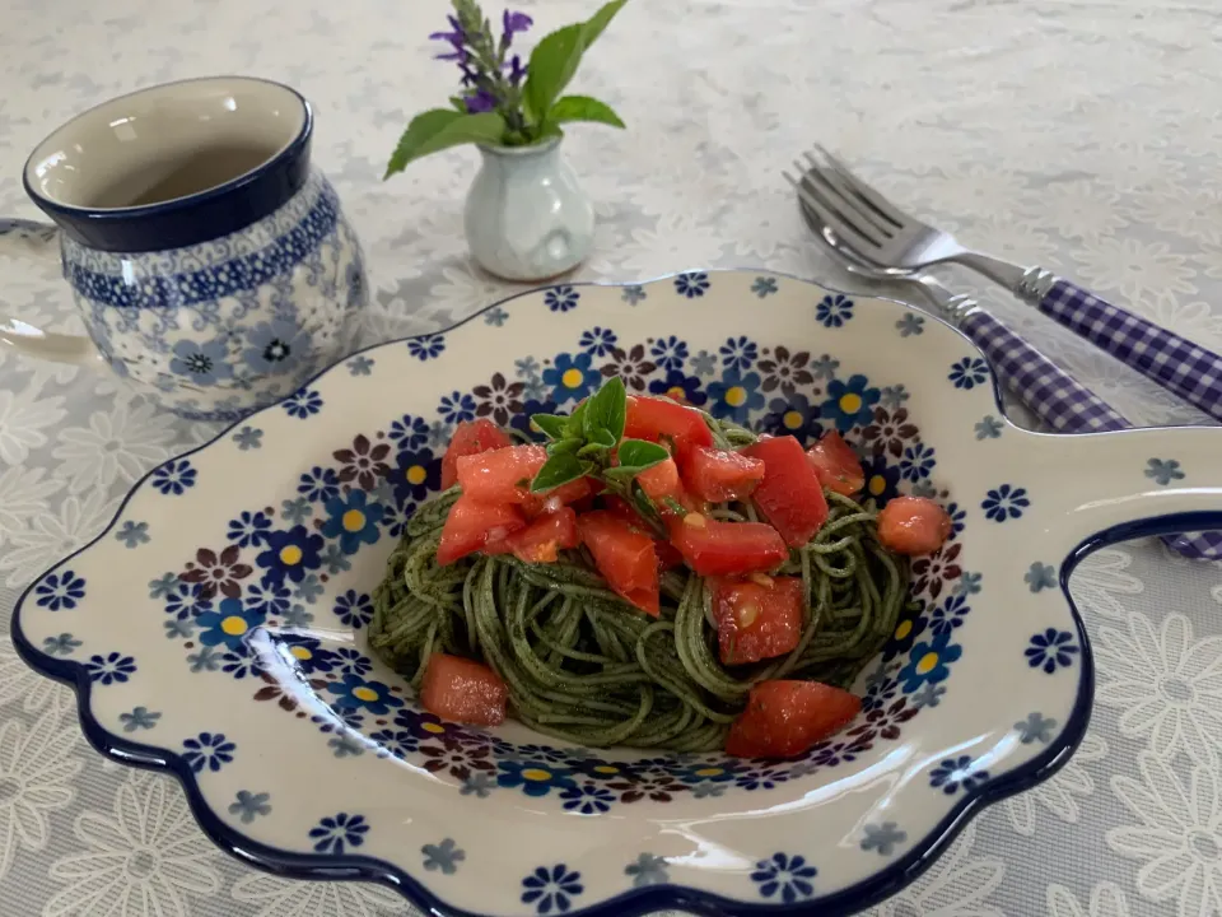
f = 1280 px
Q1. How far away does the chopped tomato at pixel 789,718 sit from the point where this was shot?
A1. About 0.317 metres.

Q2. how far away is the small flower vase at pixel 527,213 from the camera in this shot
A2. About 0.441 metres.

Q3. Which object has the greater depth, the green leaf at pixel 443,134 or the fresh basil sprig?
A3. The green leaf.

